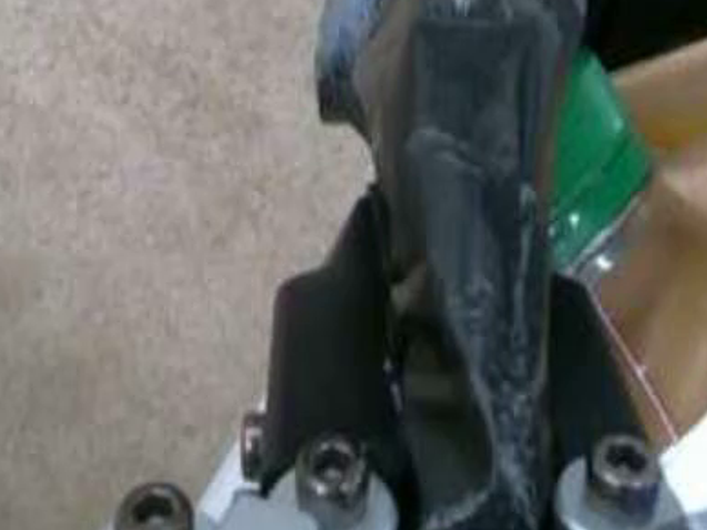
Prompt: Estimate depth: point column 259, row 306. Give it in inches. A rough figure will do. Format: JSON
Response: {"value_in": 23}

Prompt: Estimate depth: point column 498, row 417. Give it in inches. A rough figure will do. Format: JSON
Response: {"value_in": 4}

Prompt: Estimate depth: point column 491, row 416. Give it in inches. A rough figure will do. Format: JSON
Response: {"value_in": 4}

Prompt: Estimate depth: point column 614, row 255. Give it in inches. A rough figure will do. Format: JSON
Response: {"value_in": 6}

Prompt: Estimate depth: point column 505, row 181. Give it in inches. A rough figure will do. Format: JSON
Response: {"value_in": 4}

Prompt: Estimate depth: point column 569, row 354. Give it in inches. A rough figure will do. Format: JSON
Response: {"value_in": 4}

Prompt: Tell me how far into the scene point column 104, row 155 sits, measured from the camera. Give it in inches. A rough figure will do. Format: JSON
Response: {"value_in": 22}

